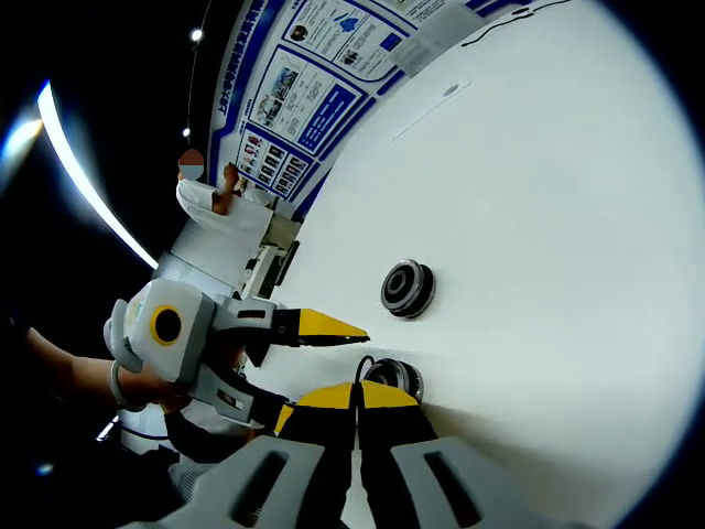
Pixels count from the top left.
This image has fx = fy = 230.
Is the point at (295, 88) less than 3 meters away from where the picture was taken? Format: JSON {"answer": true}
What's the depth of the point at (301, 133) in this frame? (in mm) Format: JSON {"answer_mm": 2273}
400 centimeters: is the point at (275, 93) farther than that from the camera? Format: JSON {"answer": false}
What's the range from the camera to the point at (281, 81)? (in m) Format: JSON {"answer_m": 1.653}
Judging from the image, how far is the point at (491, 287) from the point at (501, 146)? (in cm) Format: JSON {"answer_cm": 13.7}
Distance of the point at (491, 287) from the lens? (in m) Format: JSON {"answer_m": 0.122}
